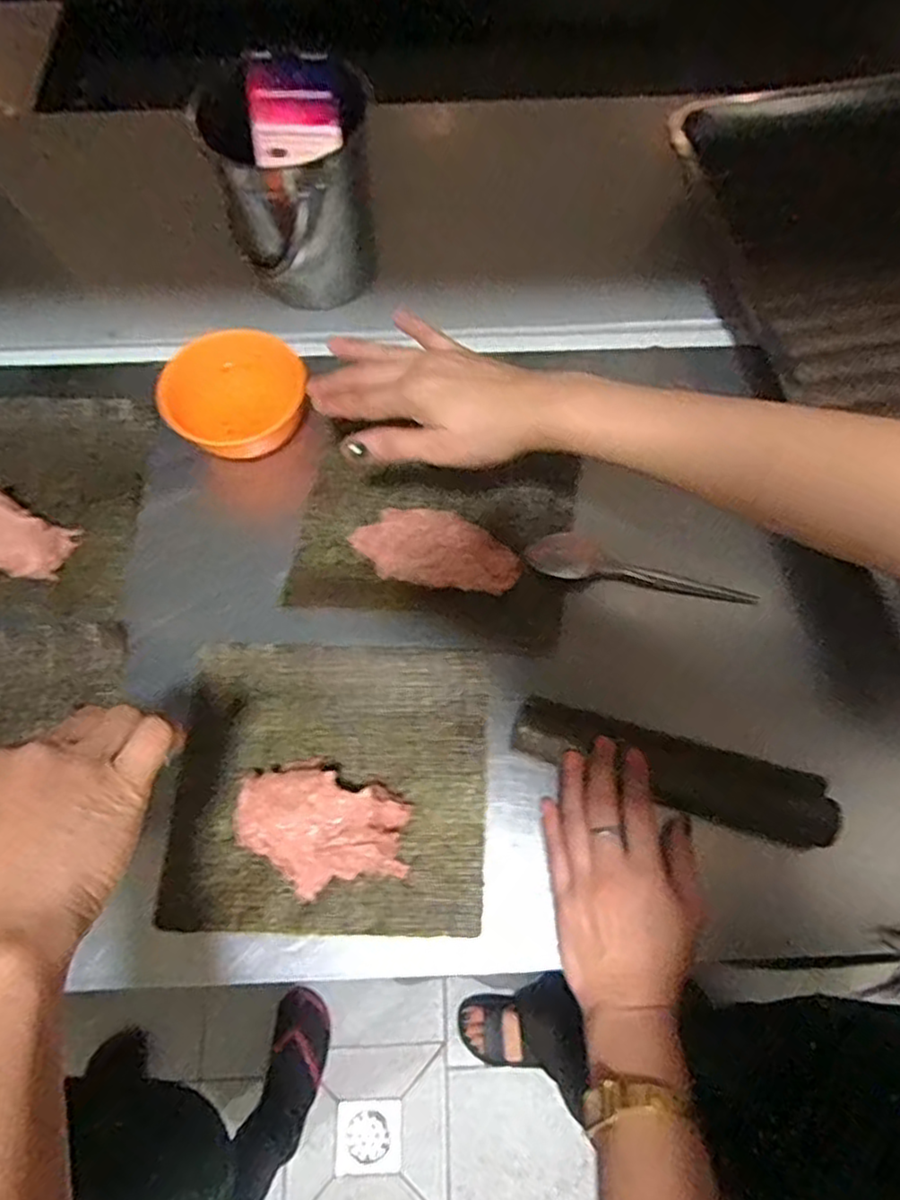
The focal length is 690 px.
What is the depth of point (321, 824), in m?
0.41
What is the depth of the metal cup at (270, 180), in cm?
56.9
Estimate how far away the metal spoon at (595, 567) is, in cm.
51.0
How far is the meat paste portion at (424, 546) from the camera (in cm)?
50.0
